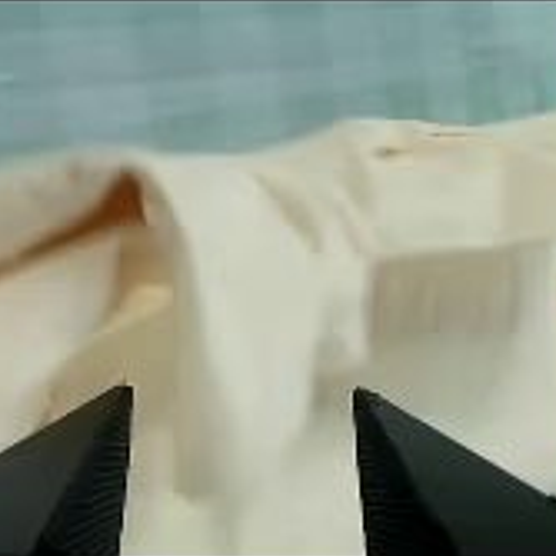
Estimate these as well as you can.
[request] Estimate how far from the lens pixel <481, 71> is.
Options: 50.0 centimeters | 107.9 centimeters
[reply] 50.0 centimeters
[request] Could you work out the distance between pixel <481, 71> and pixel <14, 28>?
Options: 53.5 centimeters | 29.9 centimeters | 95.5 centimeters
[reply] 29.9 centimeters
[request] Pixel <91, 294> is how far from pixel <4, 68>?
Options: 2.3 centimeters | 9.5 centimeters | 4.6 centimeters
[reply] 9.5 centimeters
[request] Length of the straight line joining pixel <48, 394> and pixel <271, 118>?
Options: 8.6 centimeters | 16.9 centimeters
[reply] 16.9 centimeters
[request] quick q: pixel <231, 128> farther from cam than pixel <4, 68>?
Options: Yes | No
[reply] Yes
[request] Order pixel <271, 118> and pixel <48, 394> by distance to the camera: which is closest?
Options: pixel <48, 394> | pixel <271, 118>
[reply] pixel <48, 394>
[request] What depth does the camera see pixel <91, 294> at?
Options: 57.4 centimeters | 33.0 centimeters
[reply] 33.0 centimeters
